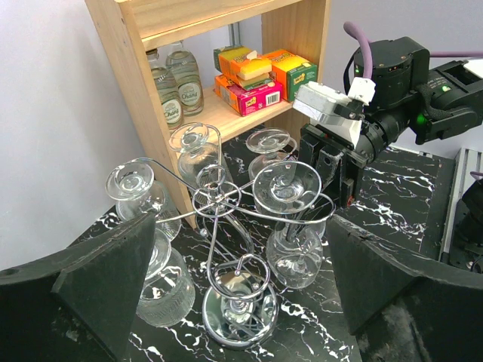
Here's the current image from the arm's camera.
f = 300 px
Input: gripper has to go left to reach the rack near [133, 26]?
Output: Yes
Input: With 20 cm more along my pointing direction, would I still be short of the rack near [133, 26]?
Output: Yes
